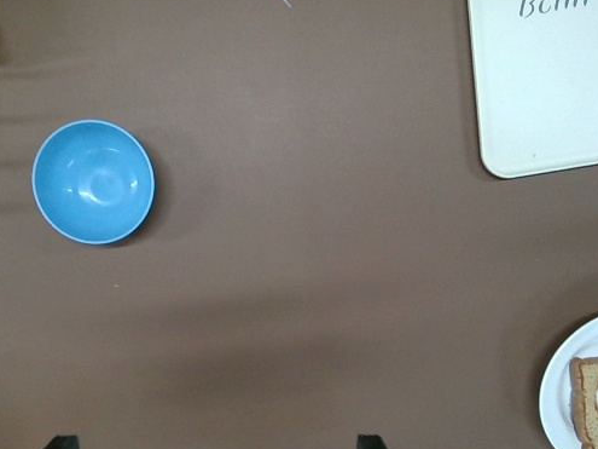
Which edge of the photo, right or left, is the blue bowl at (93,174) farther from?
A) left B) right
=> B
The blue bowl at (93,174) should sit in the middle of the final image. Adding canvas is not allowed, only trimming: which side, left or right?
A) right B) left
=> A
